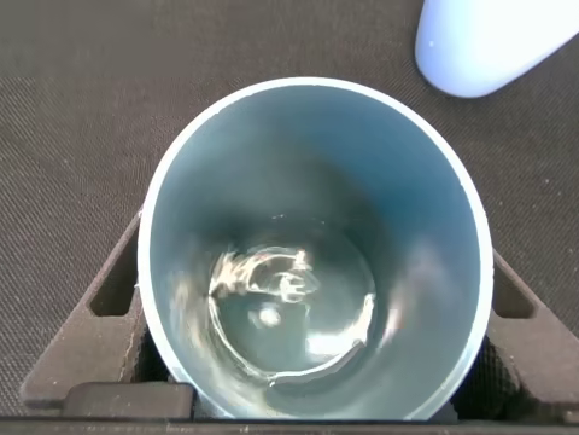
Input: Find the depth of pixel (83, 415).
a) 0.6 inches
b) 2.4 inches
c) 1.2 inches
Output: b
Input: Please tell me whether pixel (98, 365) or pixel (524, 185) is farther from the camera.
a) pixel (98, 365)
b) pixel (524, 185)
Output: b
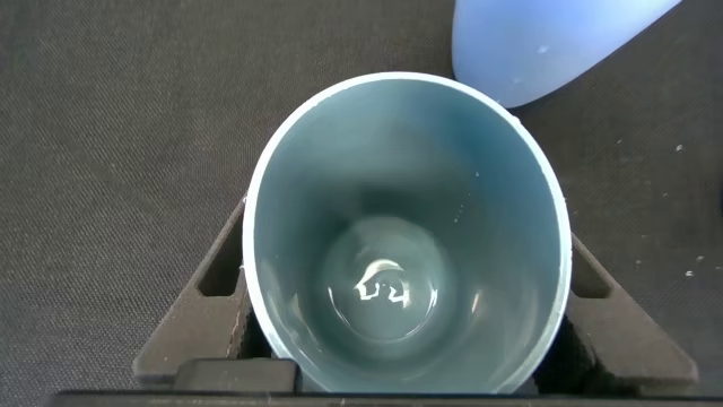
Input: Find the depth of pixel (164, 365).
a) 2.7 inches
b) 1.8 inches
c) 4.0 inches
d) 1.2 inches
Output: a
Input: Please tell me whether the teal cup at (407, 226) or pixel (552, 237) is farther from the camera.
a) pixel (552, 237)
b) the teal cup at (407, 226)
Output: b
